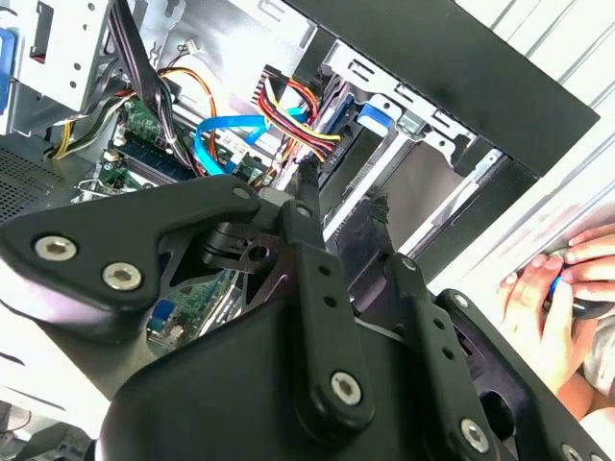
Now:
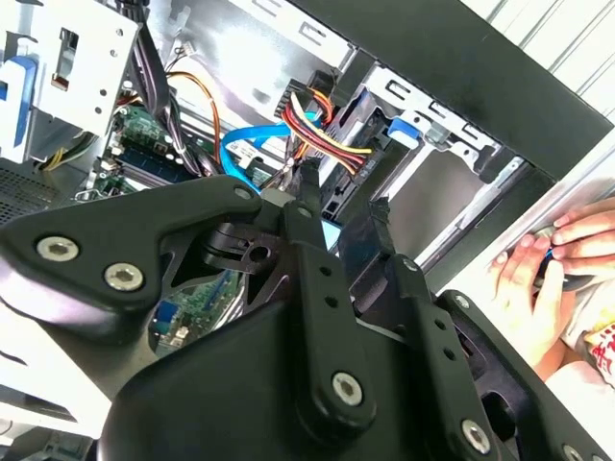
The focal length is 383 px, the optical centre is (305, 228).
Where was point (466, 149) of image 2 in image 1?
[441, 140]
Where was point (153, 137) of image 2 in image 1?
[155, 132]
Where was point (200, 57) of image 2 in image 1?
[203, 55]
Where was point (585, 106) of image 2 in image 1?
[565, 92]
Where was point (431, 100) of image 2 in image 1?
[397, 82]
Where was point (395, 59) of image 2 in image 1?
[354, 34]
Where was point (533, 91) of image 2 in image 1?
[505, 75]
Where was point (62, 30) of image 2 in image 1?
[39, 3]
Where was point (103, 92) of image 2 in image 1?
[77, 66]
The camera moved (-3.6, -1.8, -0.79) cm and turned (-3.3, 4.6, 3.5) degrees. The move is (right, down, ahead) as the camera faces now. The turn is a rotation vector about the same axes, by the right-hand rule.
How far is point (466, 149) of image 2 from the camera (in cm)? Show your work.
Same point in image 1: (441, 140)
Lens distortion: small
Corrected for the turn = (441, 140) rotated by (3.3, -4.6, -3.5) degrees = (403, 112)
Shift in x = 403 − 466 = -63 px
Pixels from centre = 403 − 305 = 98 px
Depth = (focal length × move right − pixels from centre × move ahead) ÷ shift = (383 × (-3.6) − 98 × (-0.79)) ÷ (-63) = (-1378.8 − (-77.42)) ÷ (-63) = -1301.38 ÷ (-63) = 20.7 cm
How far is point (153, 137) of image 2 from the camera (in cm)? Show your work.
Same point in image 1: (155, 132)
Lens distortion: small
Corrected for the turn = (155, 132) rotated by (3.3, -4.6, -3.5) degrees = (109, 115)
Shift in x = 109 − 153 = -44 px
Pixels from centre = 109 − 305 = -196 px
Depth = (focal length × move right − pixels from centre × move ahead) ÷ shift = (383 × (-3.6) − (-196) × (-0.79)) ÷ (-44) = (-1378.8 − 154.84) ÷ (-44) = -1533.64 ÷ (-44) = 34.9 cm
